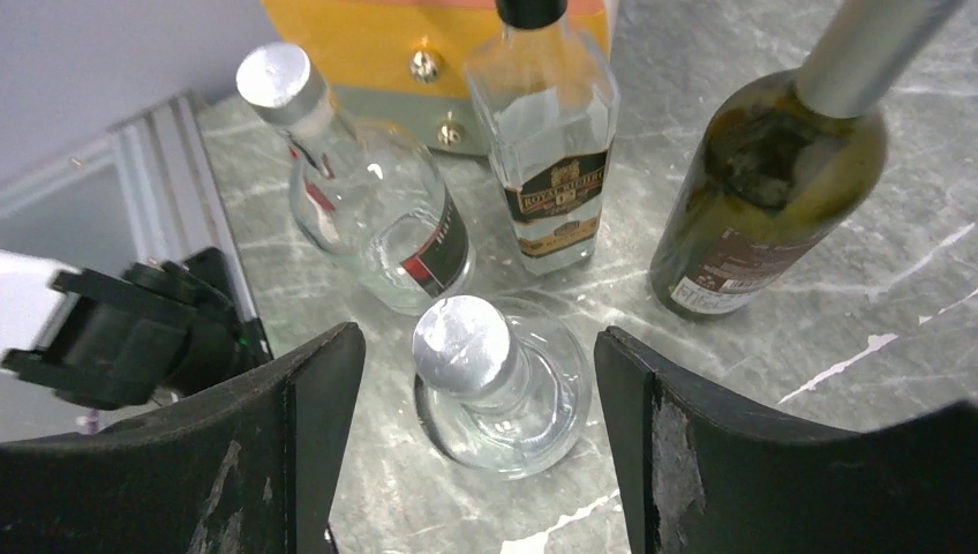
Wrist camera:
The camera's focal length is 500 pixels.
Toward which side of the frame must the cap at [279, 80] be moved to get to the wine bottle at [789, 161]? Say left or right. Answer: right
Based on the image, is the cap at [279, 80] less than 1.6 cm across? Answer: no
